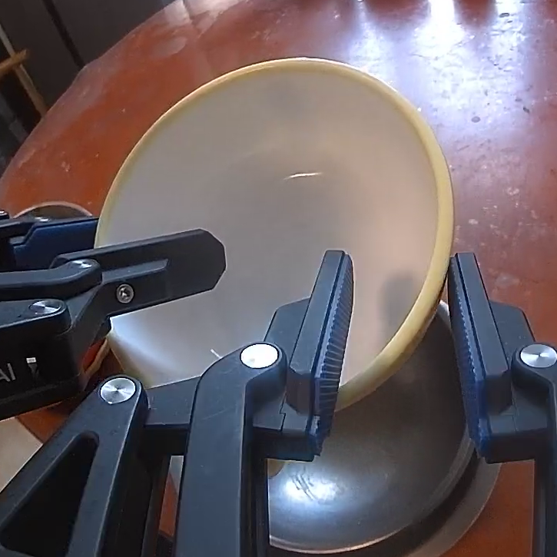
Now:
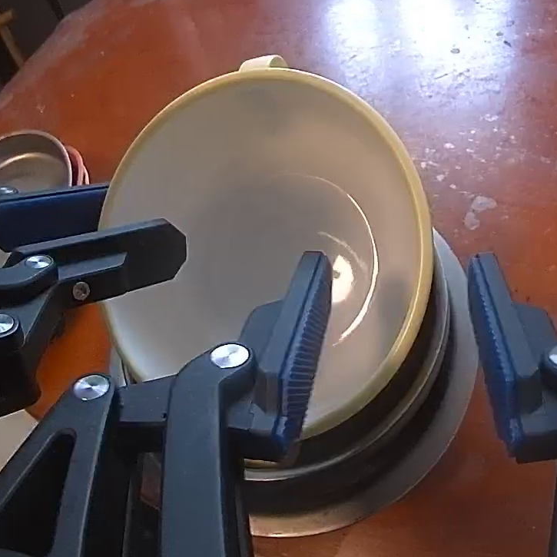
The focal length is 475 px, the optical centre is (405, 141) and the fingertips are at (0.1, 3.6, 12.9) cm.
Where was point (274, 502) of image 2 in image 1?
[306, 553]
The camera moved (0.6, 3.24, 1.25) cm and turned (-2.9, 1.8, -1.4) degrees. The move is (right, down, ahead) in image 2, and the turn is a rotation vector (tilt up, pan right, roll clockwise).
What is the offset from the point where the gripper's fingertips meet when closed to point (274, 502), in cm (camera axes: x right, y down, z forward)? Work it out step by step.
Match in image 1: (306, 553)
Lens distortion: too large to triangulate
Depth by eye ≈ 11.0 cm
Right of the camera ≈ -4.0 cm
Down from the camera ≈ 11.0 cm
Offset = (right, down, depth) - fingertips = (-4.0, 11.0, 11.0) - (0.1, 3.6, 12.9) = (-4.1, 7.4, -1.9) cm
If I closed now, would that point be between the fingertips? no
